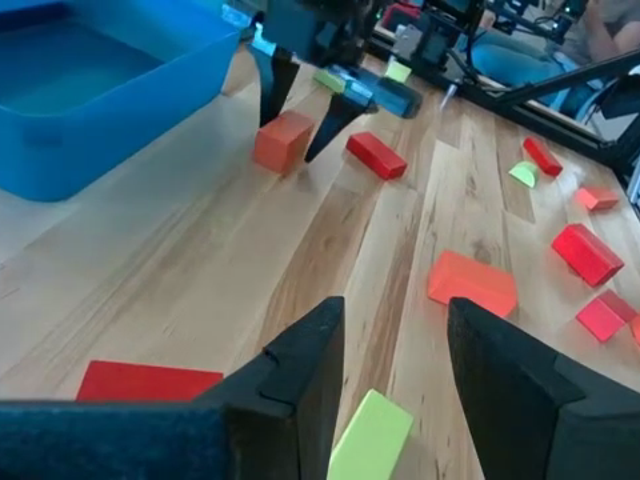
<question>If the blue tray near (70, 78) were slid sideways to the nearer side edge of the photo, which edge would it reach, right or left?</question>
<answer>Left</answer>
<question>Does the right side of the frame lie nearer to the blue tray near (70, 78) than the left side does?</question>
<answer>No</answer>
